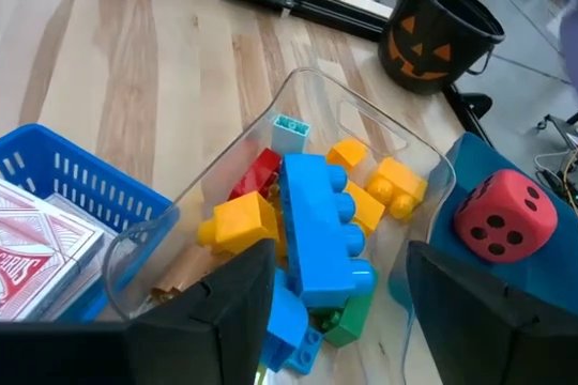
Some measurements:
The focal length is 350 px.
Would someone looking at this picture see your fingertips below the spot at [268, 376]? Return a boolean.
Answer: False.
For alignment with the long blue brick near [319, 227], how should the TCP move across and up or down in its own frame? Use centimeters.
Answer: The gripper should go 0.3 cm to the left and 6.0 cm down.
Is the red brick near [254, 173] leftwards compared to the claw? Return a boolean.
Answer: true
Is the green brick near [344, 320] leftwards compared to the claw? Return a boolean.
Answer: false
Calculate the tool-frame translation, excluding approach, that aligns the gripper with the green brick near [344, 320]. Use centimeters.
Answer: The in-plane displacement from the gripper axis to the green brick near [344, 320] amounts to 1.5 cm to the right and 12.5 cm down.
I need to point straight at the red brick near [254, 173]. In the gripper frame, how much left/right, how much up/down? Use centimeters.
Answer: To line the gripper up with the red brick near [254, 173] in its own frame, it should move 5.9 cm to the left and 3.2 cm down.
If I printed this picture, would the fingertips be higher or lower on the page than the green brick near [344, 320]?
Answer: The fingertips are higher in the picture.
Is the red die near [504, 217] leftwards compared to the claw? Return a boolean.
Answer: false
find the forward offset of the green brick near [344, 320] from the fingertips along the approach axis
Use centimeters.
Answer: Looks like 11.6 cm.
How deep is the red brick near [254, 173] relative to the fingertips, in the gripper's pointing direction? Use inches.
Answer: Approximately 7.5 in.
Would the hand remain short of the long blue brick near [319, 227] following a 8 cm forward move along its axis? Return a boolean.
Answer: true
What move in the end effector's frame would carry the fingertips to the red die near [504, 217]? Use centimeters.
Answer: In the end effector's own frame, reaching the red die near [504, 217] takes a move of 20.1 cm to the right, 9.9 cm down and 24.7 cm forward.
